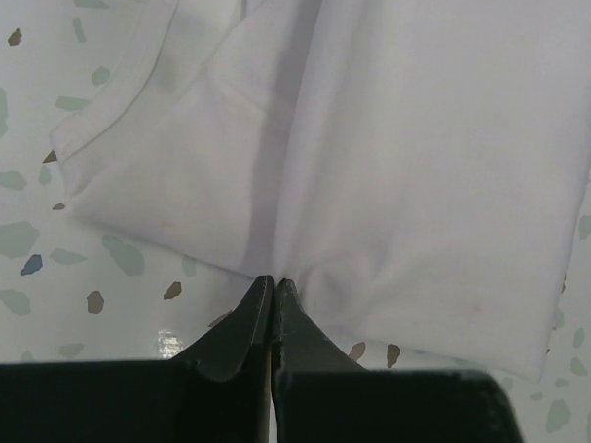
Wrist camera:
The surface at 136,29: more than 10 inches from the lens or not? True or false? false
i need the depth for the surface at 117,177 ~7 inches
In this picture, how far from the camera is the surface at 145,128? ~7 inches
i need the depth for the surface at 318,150 ~6 inches
